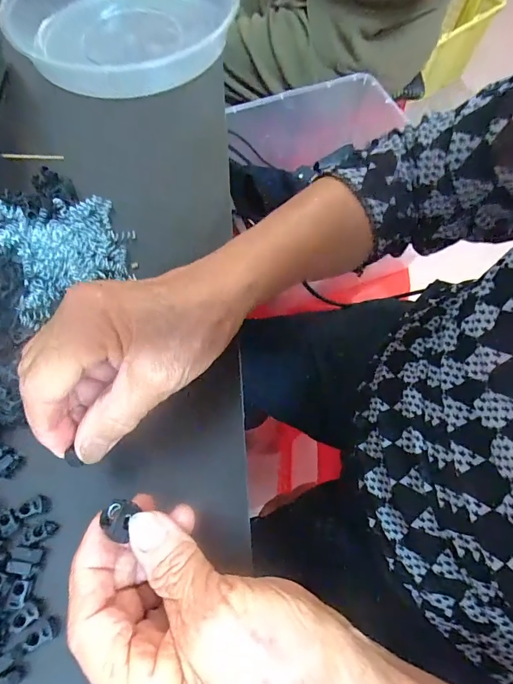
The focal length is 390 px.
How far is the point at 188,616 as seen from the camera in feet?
0.470

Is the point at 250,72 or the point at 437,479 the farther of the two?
the point at 250,72

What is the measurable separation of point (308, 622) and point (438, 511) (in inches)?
5.62

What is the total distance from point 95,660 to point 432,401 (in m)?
0.236

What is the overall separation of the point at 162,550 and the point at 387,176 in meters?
0.262

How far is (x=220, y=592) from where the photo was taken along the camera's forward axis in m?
0.149

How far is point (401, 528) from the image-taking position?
11.00 inches

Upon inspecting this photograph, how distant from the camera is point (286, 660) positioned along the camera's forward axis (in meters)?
0.141

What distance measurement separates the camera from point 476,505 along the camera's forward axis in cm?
22.5

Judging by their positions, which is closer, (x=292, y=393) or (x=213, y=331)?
(x=213, y=331)

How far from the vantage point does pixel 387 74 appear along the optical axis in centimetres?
77.8

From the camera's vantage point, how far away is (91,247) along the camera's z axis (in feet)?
0.963

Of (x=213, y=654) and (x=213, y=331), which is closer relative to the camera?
(x=213, y=654)

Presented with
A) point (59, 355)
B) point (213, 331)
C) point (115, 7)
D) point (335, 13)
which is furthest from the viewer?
point (335, 13)

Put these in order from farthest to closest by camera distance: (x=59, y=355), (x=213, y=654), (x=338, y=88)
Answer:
(x=338, y=88) > (x=59, y=355) > (x=213, y=654)

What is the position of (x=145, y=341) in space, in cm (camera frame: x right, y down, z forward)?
(-5.0, 0.0, 17.2)

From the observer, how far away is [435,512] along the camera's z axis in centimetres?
25.9

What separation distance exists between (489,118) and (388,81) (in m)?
0.698

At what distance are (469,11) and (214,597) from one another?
6.333 feet

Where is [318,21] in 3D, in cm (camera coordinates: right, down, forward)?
(10.8, -56.3, 70.5)

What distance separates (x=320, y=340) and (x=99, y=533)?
0.310 metres

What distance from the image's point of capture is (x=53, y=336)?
0.520 ft

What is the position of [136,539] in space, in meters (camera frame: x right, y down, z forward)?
(-0.053, 0.087, 0.168)
